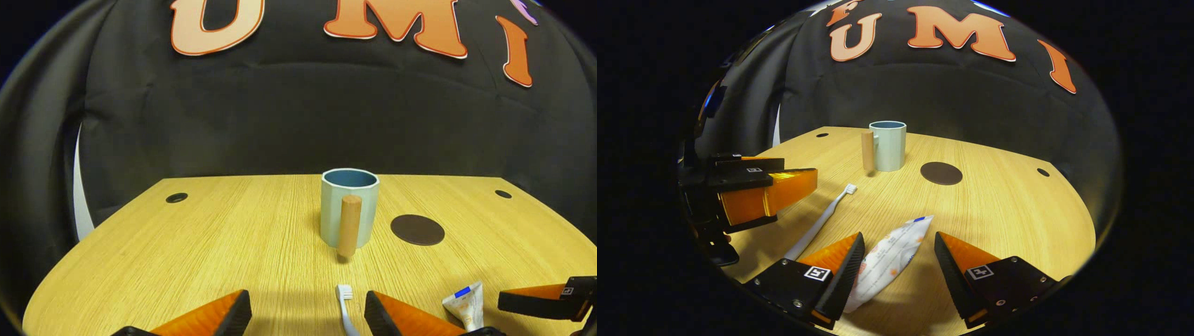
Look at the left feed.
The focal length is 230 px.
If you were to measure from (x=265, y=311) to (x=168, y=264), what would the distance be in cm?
17.6

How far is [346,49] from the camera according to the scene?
45.1 centimetres

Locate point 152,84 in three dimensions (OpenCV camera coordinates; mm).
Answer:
(-415, -292, 504)

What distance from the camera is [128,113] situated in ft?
1.681

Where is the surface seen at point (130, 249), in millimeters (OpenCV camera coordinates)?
(-299, 147, 288)

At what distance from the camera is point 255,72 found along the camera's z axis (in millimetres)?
495

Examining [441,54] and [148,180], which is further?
[148,180]

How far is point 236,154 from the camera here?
23.40 inches

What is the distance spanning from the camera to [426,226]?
34.0 cm

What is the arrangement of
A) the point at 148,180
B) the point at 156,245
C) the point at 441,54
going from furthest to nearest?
the point at 148,180 > the point at 441,54 > the point at 156,245

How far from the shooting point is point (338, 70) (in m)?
0.480

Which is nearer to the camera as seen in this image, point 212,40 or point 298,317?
point 298,317

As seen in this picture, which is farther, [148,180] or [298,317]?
[148,180]

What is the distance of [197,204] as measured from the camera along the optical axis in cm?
45.4

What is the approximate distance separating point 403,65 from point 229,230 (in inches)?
21.92

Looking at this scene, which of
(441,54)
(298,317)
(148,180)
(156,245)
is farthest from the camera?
(148,180)

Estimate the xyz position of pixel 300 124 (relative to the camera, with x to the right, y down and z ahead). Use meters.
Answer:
(0.004, -0.123, 0.552)

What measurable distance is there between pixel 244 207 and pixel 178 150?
32.7 cm

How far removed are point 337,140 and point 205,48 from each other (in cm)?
44.3

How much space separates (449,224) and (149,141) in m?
0.806

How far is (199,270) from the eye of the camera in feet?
0.847

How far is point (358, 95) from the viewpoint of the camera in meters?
0.503

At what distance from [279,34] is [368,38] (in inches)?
8.03
